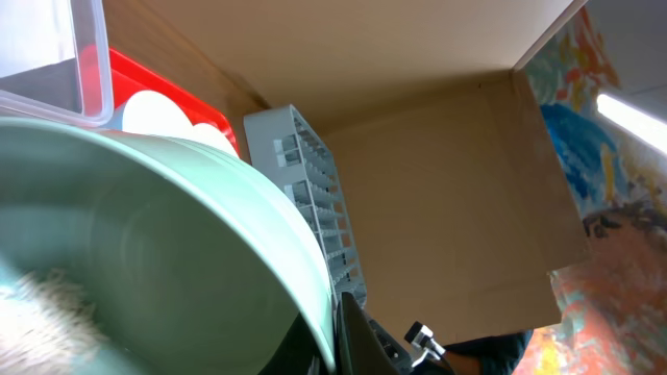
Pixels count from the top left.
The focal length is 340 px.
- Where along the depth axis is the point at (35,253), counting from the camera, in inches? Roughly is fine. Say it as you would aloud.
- five inches
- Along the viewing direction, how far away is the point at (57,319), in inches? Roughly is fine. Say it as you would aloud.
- five inches
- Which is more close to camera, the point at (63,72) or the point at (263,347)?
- the point at (263,347)
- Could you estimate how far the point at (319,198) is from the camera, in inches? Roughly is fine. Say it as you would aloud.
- thirty-one inches
